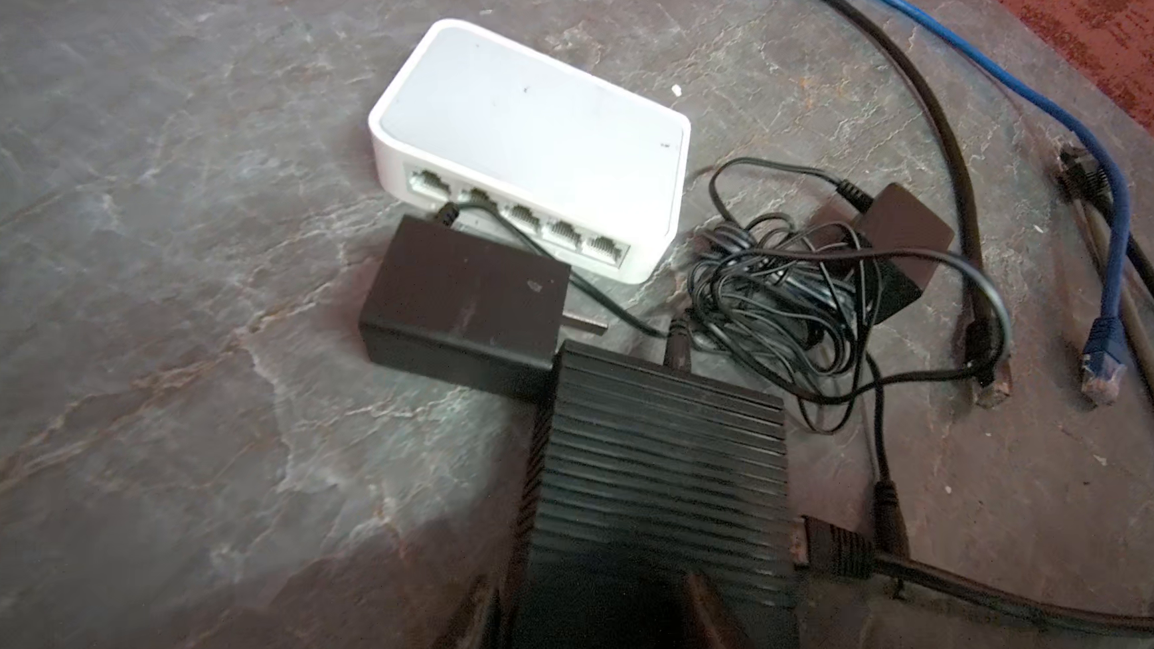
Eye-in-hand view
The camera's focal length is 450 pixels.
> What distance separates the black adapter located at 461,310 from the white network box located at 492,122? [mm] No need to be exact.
Approximately 72 millimetres.
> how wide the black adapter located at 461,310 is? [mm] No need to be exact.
Around 48 millimetres, I'd say.
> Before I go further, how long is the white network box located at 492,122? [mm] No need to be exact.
It's 104 millimetres long.
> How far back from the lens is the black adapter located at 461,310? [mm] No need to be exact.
Estimated at 115 millimetres.
